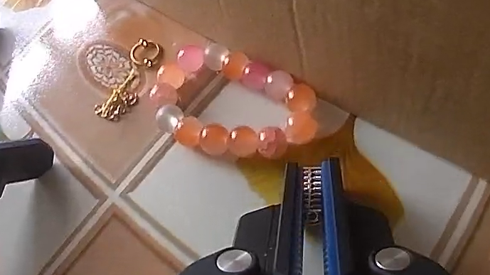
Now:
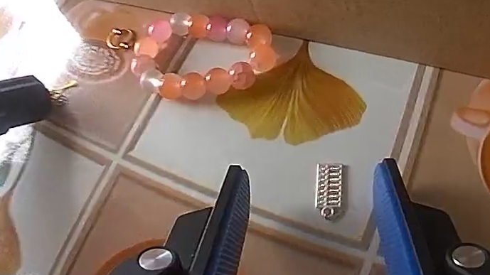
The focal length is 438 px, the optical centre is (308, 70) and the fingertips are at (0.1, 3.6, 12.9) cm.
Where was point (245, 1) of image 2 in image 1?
[295, 56]
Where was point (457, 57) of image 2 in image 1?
out of view
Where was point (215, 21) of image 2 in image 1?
[256, 67]
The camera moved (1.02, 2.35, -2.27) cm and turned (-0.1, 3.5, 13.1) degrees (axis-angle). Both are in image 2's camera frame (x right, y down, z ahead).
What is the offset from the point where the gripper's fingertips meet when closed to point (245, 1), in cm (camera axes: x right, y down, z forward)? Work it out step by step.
Same point in image 1: (295, 56)
Lens distortion: small
Corrected for the turn = (295, 56) rotated by (0.1, -3.5, -13.1) degrees = (265, 62)
Shift in y = 62 − 1 = 61 px
Pixels from centre = 62 − 70 = -8 px
Depth = (focal length × move down − pixels from centre × move ahead) / shift = (438 × 2.35 − (-8) × (-2.27)) / 61 = (1029.3 − 18.16) / 61 = 1011.14 / 61 = 16.6 cm
Right of the camera = (x − centre x) × depth / focal length = (245 − 308) × 16.6 / 438 = -2.4 cm
Down from the camera = (y − centre y) × depth / focal length = (1 − 70) × 16.6 / 438 = -2.6 cm
From the fingertips = (right, down, depth) − fingertips = (-2.4, -2.6, 16.6) − (0.1, 3.6, 12.9) = (-2.5, -6.2, 3.7) cm
Between the fingers? no
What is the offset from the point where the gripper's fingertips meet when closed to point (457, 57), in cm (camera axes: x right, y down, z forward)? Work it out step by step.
Same point in image 1: out of view, so can't triangulate
Depth ≈ 14.2 cm
Right of the camera ≈ 5.0 cm
Down from the camera ≈ -0.5 cm
From the fingertips = (right, down, depth) − fingertips = (5.0, -0.5, 14.2) − (0.1, 3.6, 12.9) = (4.9, -4.1, 1.3) cm
Between the fingers? no
